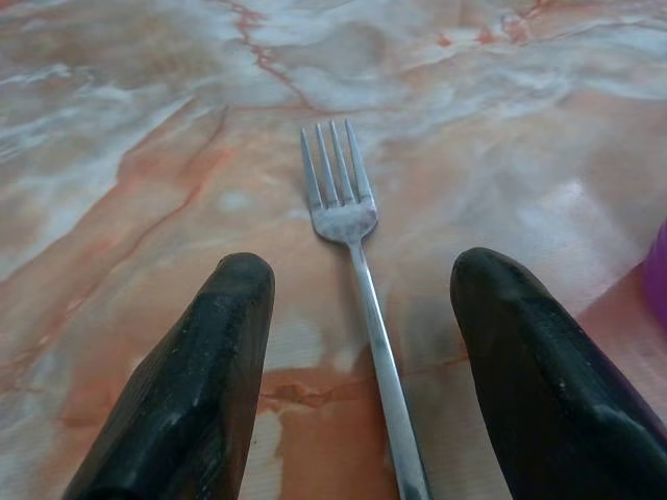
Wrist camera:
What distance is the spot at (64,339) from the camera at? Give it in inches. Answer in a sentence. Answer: That's 5.4in.
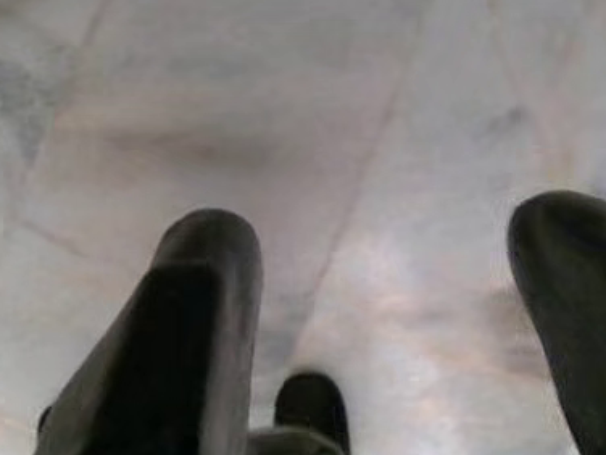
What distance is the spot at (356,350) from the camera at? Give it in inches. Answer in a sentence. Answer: That's 24.6in.
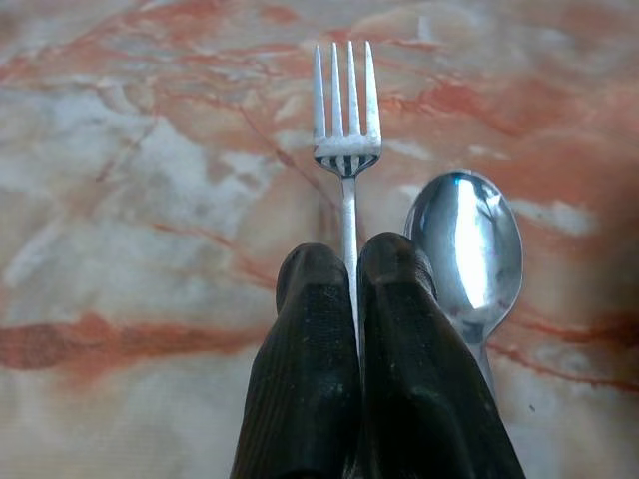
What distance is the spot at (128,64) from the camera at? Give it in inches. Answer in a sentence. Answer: That's 9.3in.
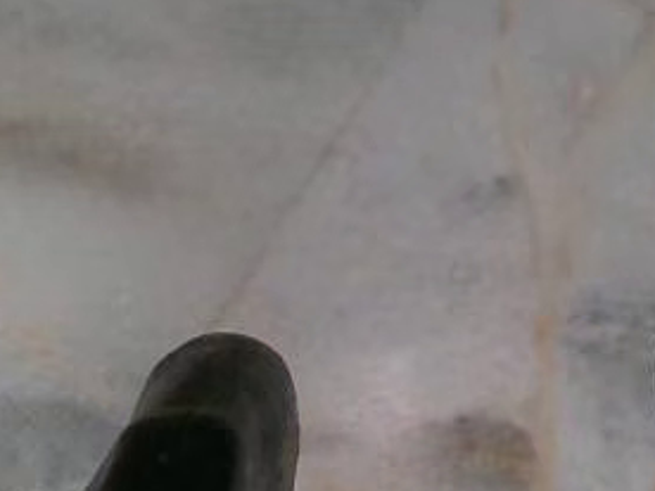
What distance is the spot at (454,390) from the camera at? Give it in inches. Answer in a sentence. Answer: That's 25.4in.
